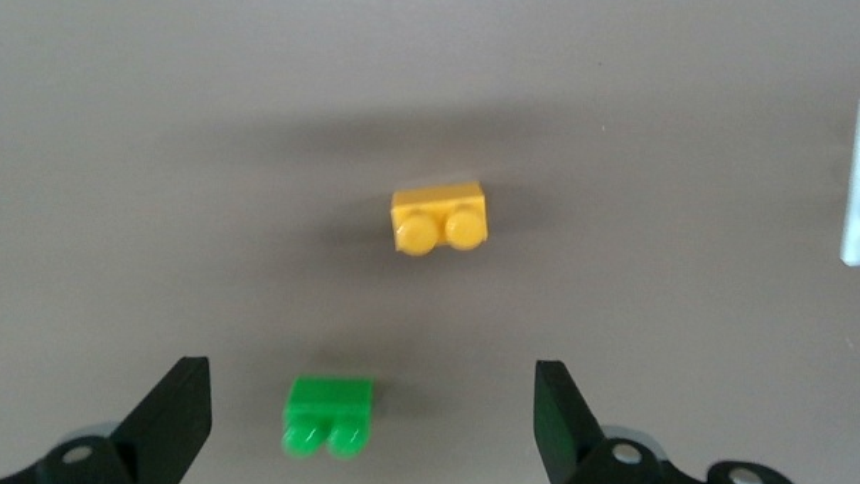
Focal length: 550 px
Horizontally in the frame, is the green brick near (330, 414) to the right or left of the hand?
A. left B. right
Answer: A
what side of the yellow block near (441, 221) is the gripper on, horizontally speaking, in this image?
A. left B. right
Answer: A
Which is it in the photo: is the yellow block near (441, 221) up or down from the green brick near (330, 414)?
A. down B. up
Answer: B
